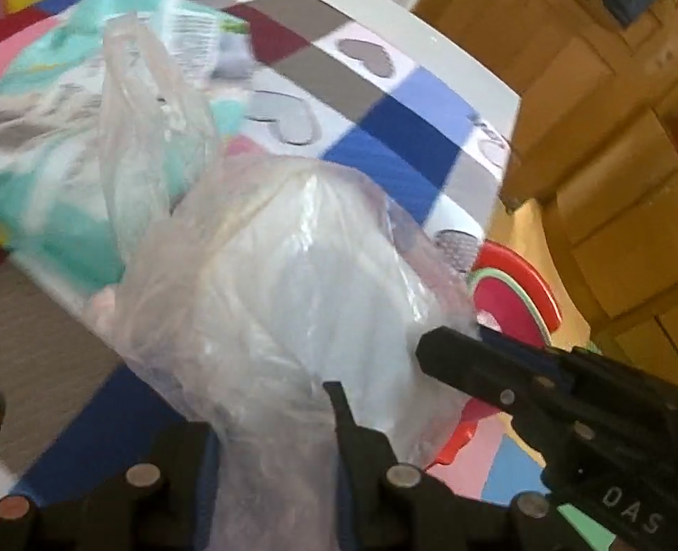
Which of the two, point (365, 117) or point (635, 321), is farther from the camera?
point (635, 321)

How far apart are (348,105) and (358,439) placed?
0.898 ft

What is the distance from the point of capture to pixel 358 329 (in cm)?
14.3

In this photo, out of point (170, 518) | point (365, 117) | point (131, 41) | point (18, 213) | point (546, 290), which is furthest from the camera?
point (546, 290)

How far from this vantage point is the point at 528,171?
161.3cm

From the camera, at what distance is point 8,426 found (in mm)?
131

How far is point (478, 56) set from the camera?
151.2cm

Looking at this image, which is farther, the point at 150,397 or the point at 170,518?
the point at 150,397

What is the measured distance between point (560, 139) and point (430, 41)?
4.183 ft

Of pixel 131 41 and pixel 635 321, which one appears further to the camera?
pixel 635 321

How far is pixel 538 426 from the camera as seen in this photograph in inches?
4.51

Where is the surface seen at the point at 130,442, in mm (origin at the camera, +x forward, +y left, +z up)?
(153, 83, -69)

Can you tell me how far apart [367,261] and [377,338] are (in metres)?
0.027

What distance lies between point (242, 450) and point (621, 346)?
1.950m

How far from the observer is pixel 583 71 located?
1.254m

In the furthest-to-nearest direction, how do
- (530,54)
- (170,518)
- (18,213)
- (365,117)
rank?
(530,54) → (365,117) → (18,213) → (170,518)

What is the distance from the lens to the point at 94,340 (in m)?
0.165

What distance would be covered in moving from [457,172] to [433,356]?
220 millimetres

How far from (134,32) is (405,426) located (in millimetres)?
167

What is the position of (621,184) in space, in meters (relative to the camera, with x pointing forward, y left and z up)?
(1.387, -1.106, 0.341)

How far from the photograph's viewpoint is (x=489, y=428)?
1186mm

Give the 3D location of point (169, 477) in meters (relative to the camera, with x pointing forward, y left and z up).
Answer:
(0.074, 0.032, -0.040)

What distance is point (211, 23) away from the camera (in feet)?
0.722
